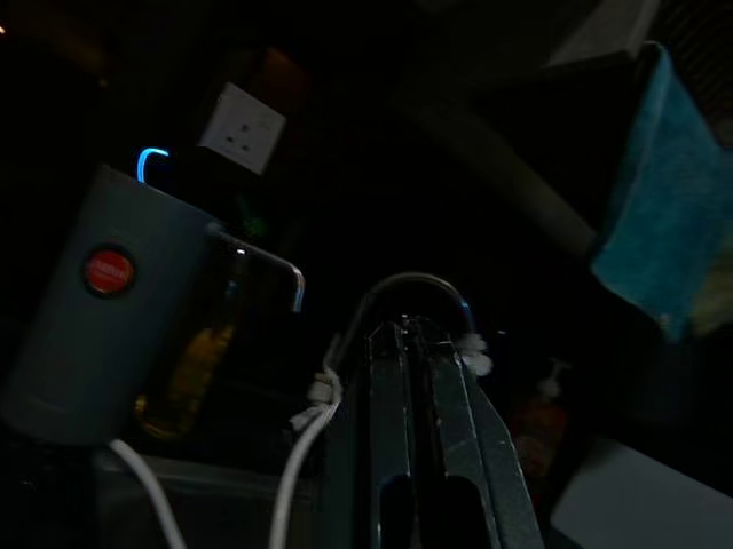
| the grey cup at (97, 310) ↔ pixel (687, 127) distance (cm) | 56.1 |
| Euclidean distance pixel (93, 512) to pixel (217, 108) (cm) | 43.4 |
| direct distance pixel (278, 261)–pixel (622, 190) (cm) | 31.7 |
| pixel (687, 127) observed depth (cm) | 42.6 |
